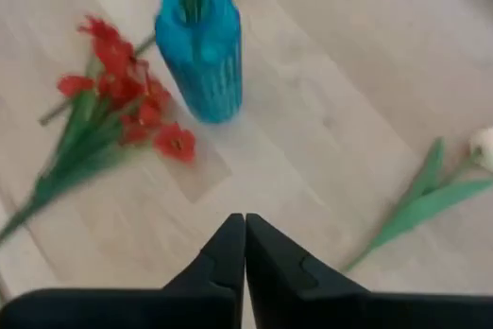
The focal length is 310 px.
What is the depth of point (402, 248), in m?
0.266
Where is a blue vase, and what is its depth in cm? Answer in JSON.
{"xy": [198, 42], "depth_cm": 17.5}
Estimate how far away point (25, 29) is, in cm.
32.5
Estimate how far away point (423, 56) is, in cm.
28.8
